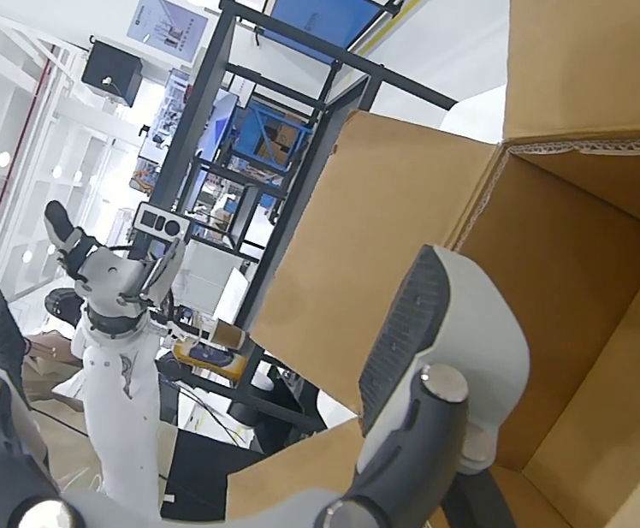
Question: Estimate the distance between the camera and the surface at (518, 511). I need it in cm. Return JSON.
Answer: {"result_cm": 34}

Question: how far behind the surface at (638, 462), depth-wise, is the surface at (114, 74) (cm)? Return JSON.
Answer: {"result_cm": 315}

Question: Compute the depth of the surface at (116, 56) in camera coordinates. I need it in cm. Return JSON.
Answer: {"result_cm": 343}

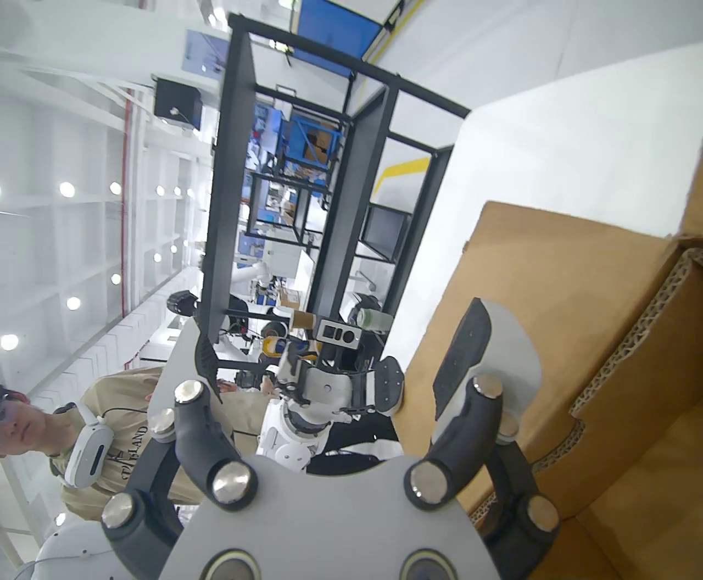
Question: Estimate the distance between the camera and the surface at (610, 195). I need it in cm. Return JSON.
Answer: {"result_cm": 24}

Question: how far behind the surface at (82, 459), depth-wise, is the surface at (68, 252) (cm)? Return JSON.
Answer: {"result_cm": 291}

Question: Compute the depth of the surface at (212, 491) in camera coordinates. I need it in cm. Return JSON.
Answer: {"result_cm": 5}

